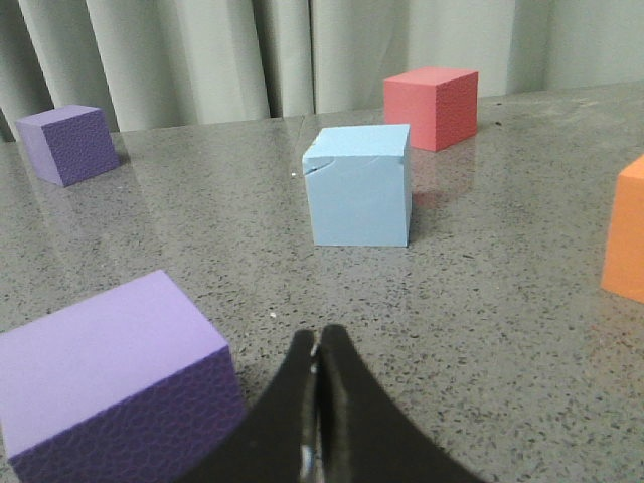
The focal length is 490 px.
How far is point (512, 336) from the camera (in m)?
0.225
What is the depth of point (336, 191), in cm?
30.2
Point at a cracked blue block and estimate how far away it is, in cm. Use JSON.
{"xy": [358, 185], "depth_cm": 29.7}
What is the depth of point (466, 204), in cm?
34.9
